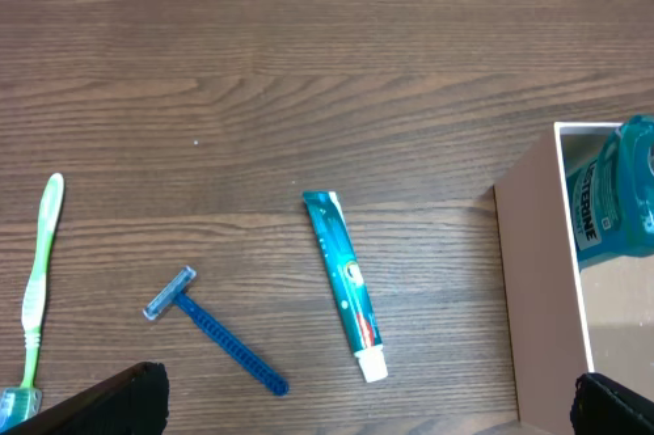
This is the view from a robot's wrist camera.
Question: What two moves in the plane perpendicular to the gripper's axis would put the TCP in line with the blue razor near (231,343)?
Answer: left 3.8 inches, down 5.0 inches

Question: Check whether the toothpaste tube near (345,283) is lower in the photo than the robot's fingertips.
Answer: no

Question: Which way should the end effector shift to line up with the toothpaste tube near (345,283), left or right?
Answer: left

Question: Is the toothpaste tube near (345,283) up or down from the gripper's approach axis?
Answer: down

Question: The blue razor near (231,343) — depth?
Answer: 11.8 inches

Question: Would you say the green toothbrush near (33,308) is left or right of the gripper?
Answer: left

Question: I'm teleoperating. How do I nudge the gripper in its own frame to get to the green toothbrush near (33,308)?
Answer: left 9.3 inches, down 4.1 inches, forward 6.8 inches

